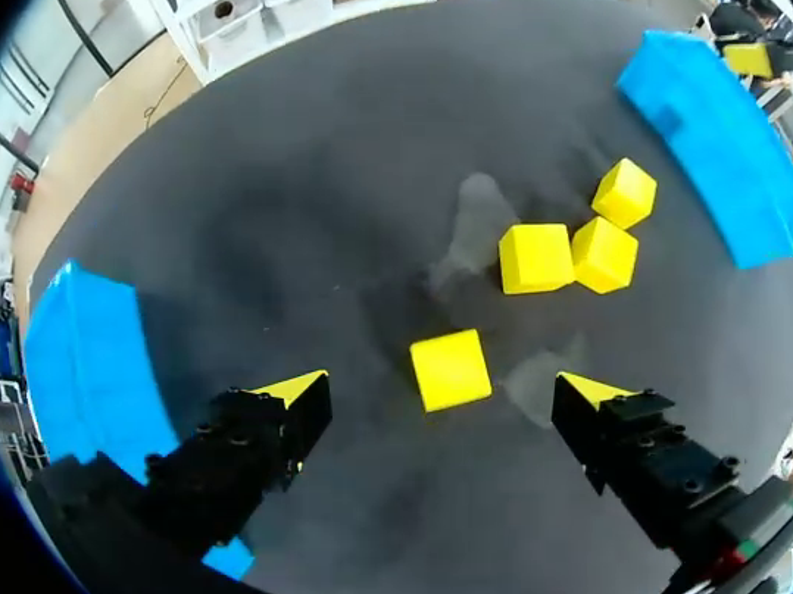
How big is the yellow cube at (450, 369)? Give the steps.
Physical size ≈ 3.0 cm
Edge pixels: (416, 378), (483, 361)
Size in pixels = √((483 − 416)² + (378 − 361)²) = 69 px
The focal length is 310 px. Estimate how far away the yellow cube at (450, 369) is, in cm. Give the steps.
Distance = focal length × physical size / size in pixels = 310 × 3.0 / 69 = 13.5 cm
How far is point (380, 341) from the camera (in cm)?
15.9
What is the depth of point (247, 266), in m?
0.16
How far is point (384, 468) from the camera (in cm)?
14.0
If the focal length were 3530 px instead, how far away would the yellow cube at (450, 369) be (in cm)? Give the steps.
Distance = focal length × physical size / size in pixels = 3530 × 3.0 / 69 = 153.5 cm
